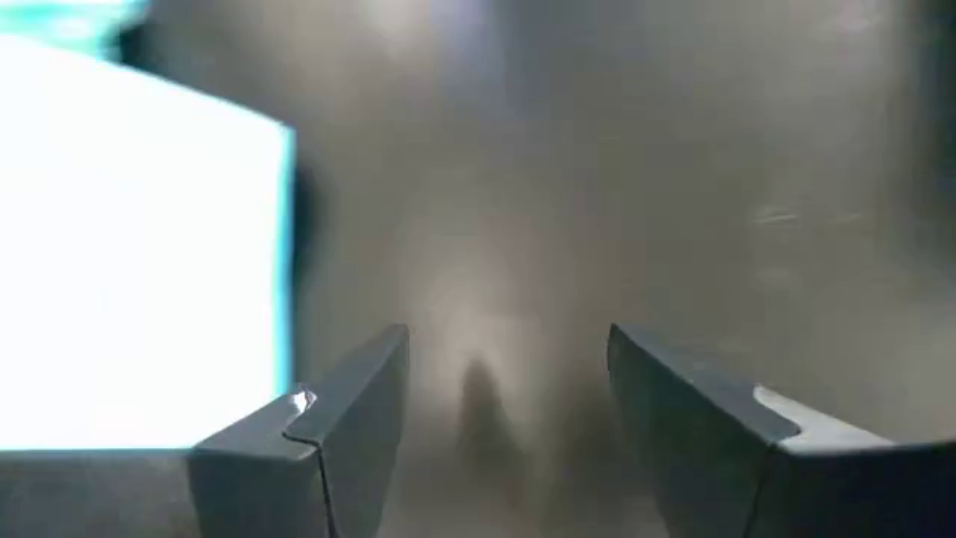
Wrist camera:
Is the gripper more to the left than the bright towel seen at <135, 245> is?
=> no
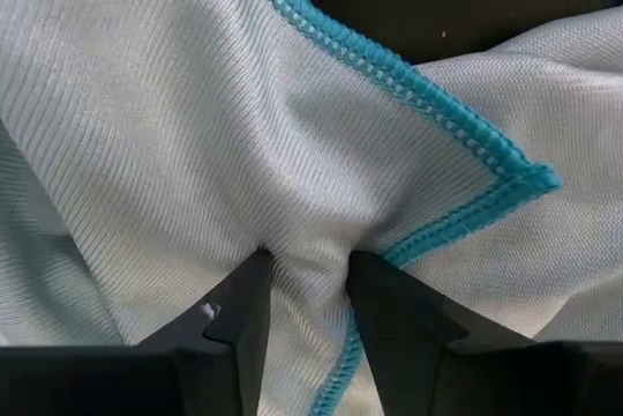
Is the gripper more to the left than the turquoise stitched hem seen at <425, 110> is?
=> yes
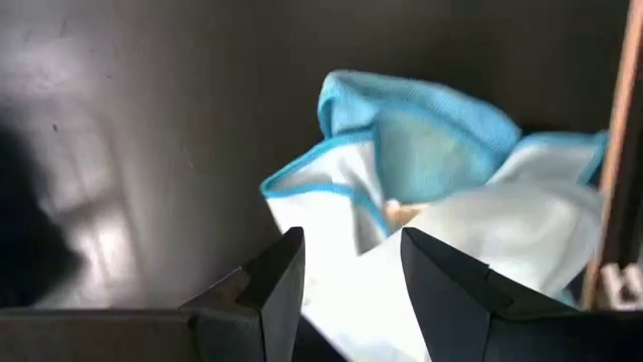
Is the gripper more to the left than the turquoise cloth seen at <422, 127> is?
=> yes
